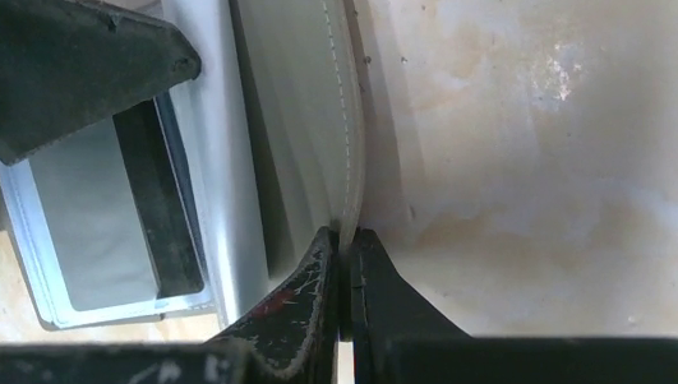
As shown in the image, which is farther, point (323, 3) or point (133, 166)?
point (133, 166)

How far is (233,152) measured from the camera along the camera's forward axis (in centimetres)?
14.9

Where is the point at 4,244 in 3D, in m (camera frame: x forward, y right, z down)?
(0.271, -0.159, 0.025)

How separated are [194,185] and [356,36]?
0.206ft

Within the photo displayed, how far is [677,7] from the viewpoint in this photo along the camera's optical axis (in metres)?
0.099

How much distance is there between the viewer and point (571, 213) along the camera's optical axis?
121 mm

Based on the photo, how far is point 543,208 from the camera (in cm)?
12.4

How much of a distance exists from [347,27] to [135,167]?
8.1 centimetres

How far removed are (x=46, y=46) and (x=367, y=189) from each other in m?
0.088

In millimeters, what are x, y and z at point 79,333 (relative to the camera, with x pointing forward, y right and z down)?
(253, -114, 62)

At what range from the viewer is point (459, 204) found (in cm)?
13.5

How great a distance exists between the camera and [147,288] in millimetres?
182

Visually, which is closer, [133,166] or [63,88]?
[63,88]

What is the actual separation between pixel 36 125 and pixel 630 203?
14.9 cm

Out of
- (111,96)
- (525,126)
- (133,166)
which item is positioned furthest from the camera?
(133,166)

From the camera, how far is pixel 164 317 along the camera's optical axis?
0.205m

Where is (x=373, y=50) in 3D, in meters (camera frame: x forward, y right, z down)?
(0.137, 0.009, -0.036)

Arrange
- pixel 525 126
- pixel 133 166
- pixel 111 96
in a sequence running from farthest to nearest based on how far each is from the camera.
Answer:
pixel 133 166, pixel 111 96, pixel 525 126

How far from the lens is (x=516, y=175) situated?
0.411ft

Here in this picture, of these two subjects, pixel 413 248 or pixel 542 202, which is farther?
pixel 413 248

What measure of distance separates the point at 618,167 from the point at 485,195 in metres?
0.030

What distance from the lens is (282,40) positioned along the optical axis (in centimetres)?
14.3

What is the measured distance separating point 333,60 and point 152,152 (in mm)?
67
